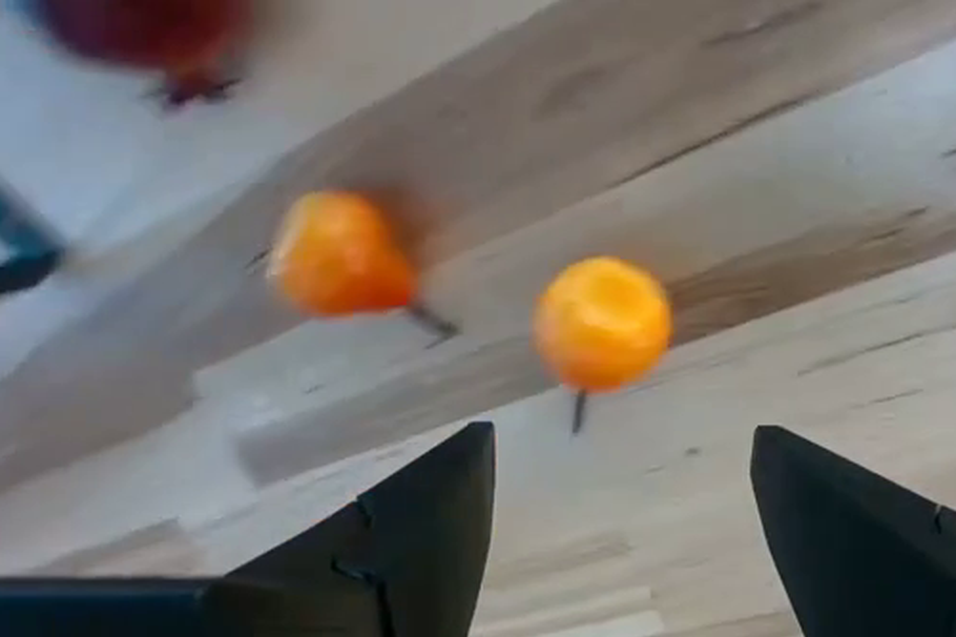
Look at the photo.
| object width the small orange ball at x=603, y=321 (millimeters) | 31 |
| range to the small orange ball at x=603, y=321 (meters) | 0.136 |
